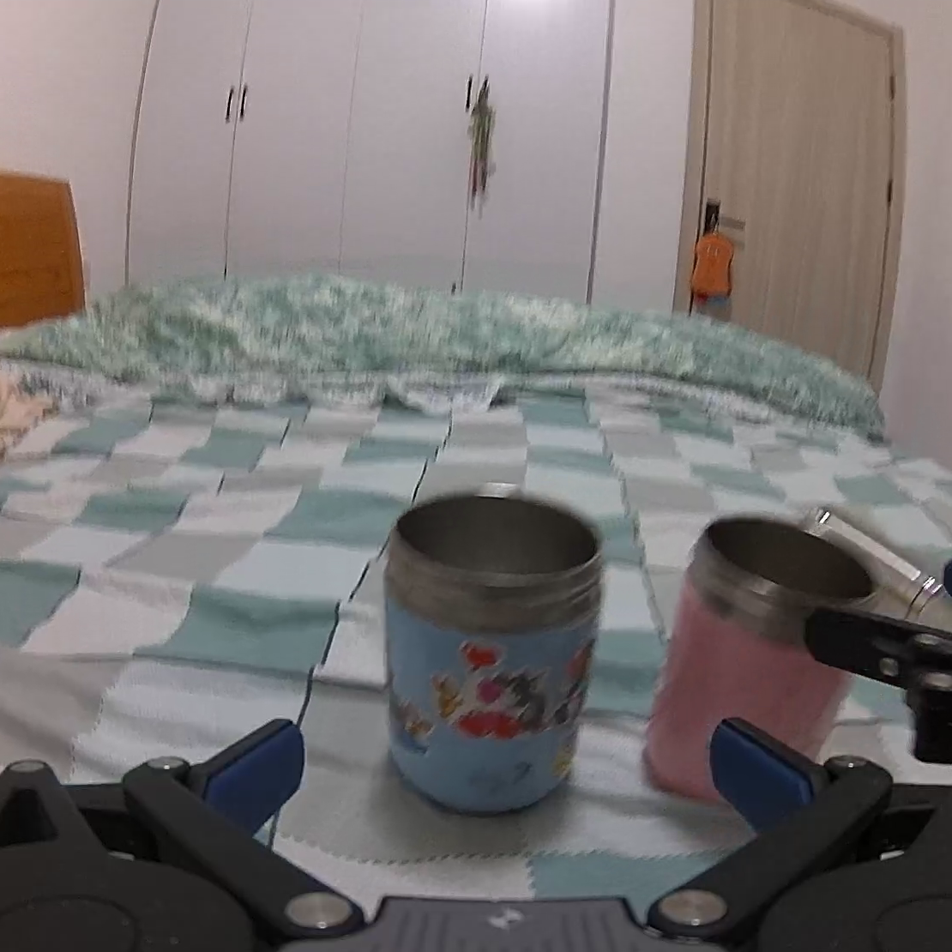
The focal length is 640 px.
Q1. To push the wooden headboard seen at (9,267) out of the shot without it ever being centred, should the camera turn left or right?
A: right B: left
A1. A: right

Q2. Seen from the camera, which direction should I sweep my arm to get from the pink cup seen at (729,595) over to the blue cartoon cup seen at (501,587): left or right?
A: left B: right
A2. A: left

Q3. Would taping a card over the left half of the image leave the pink cup seen at (729,595) mostly uncovered?
A: no B: yes
A3. B: yes

Q4. Starting from the centre of the picture, which direction leads away from the wooden headboard seen at (9,267), left or right?
A: left B: right
A4. B: right

